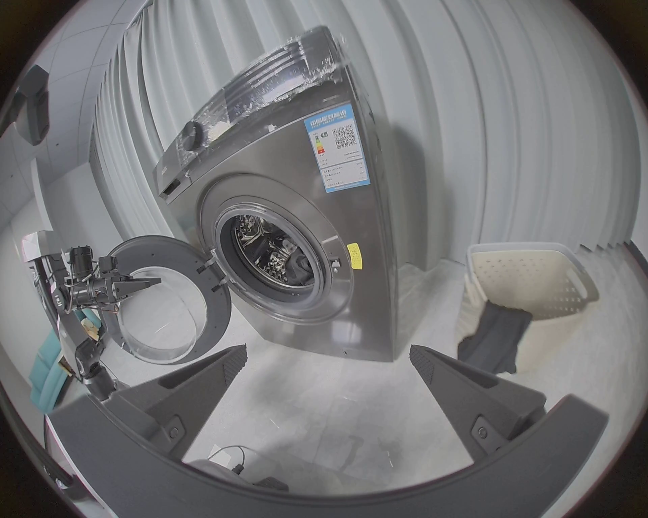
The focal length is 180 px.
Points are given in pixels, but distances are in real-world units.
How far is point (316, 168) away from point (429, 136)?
65.1 cm

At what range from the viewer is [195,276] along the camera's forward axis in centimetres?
45.0

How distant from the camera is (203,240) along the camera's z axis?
465mm

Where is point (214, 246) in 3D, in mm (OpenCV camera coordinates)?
(-331, -38, 472)

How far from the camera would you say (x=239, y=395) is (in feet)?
1.90

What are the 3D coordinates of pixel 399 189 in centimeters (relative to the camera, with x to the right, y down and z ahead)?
(34.9, -32.9, 75.6)

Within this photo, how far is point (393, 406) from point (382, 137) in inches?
38.71

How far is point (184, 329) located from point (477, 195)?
124.1 cm

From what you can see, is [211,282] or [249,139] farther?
[211,282]

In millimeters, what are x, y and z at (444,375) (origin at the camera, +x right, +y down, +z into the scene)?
(57, 56, 65)

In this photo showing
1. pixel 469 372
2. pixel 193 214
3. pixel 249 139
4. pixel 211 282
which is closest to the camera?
pixel 469 372

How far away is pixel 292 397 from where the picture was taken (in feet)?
1.77

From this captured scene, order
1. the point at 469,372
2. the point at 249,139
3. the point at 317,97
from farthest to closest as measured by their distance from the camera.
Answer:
the point at 249,139 > the point at 317,97 > the point at 469,372

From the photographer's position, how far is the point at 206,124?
23.3cm

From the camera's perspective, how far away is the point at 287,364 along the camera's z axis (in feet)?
2.18

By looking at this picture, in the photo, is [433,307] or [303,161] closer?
[303,161]

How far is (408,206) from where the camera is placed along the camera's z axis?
78.6cm

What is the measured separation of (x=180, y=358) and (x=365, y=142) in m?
0.77

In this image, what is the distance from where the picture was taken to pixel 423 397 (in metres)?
0.42

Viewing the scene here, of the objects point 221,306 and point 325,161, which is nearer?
point 325,161

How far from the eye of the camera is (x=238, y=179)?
295mm

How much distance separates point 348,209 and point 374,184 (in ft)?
0.19

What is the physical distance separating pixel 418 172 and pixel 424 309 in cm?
59.5
